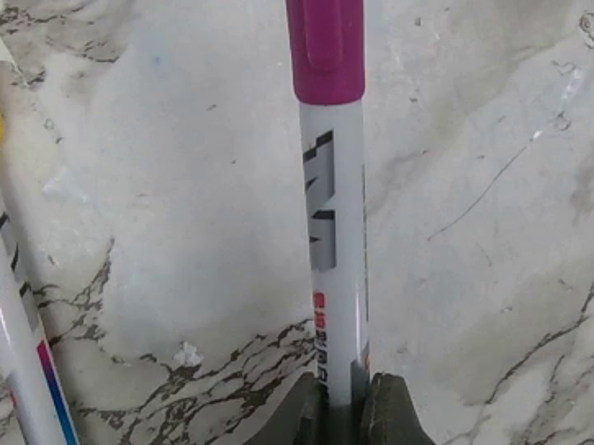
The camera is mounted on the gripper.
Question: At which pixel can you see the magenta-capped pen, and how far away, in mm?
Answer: (334, 236), 107 mm

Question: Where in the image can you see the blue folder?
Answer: I can't tell, because I don't see any blue folder.

